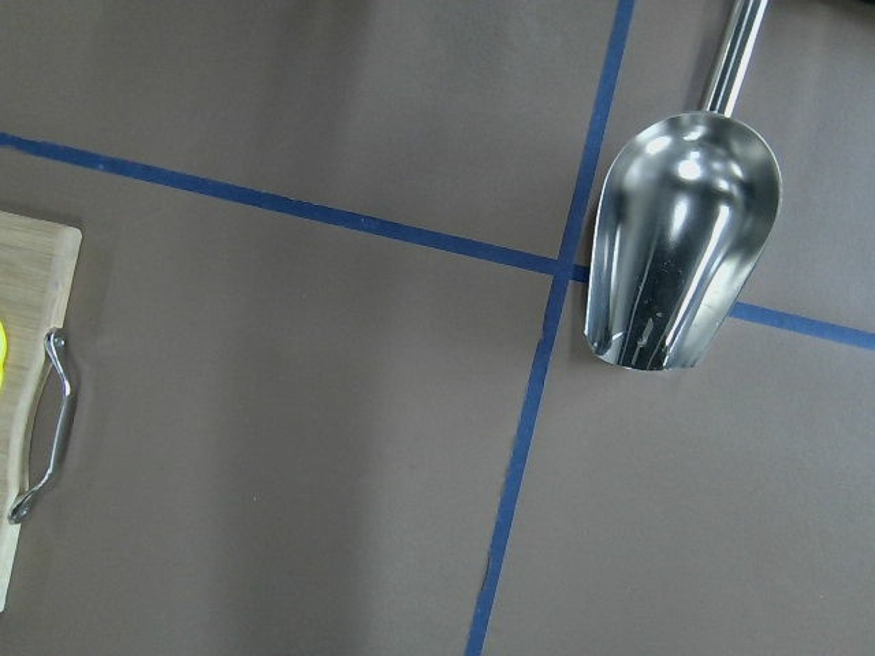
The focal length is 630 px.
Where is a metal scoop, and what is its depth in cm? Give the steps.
Pixel: (680, 260)
Edge pixels: (618, 153), (776, 217)
Apparent size = √((776 − 618)² + (217 − 153)²) = 170 px
Actual size ≈ 9.3 cm
Distance = focal length × actual size / apparent size = 630 × 9.3 / 170 = 34.5 cm
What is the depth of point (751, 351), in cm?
38.9
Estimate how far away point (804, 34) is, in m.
0.382
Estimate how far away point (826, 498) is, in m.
0.392
